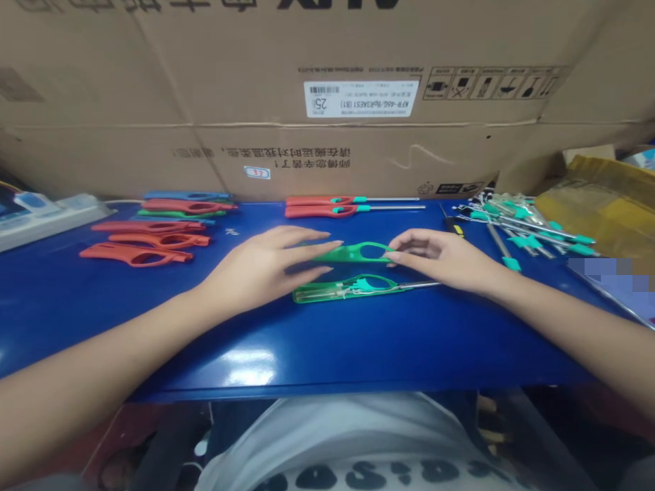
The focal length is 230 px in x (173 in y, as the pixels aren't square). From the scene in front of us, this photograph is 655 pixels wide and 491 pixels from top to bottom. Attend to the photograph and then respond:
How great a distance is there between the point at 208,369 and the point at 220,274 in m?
0.12

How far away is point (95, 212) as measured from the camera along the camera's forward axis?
0.41 metres

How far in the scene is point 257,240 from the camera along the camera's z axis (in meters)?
0.23

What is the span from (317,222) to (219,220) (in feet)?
0.58

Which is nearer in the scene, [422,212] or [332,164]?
[332,164]

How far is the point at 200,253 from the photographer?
1.166 ft

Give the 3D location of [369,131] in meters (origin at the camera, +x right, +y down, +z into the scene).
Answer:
(0.064, -0.224, 0.334)

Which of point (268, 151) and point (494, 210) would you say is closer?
point (268, 151)

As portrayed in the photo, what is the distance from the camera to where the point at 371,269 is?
318 millimetres

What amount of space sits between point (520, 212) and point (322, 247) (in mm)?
384

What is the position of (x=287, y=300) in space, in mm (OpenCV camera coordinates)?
(-46, 85, 266)

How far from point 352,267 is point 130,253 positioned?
0.32 meters

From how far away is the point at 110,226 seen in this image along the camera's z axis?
365 mm

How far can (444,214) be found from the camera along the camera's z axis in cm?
41.6

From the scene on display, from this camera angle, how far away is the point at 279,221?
16.07 inches

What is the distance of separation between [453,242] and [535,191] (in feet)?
1.33

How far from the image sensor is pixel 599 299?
0.934 ft

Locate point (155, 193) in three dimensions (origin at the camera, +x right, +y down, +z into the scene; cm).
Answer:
(-31.4, -12.5, 42.9)

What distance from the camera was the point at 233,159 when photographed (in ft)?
1.27

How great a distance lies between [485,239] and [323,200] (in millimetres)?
305

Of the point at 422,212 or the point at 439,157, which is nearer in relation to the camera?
the point at 439,157
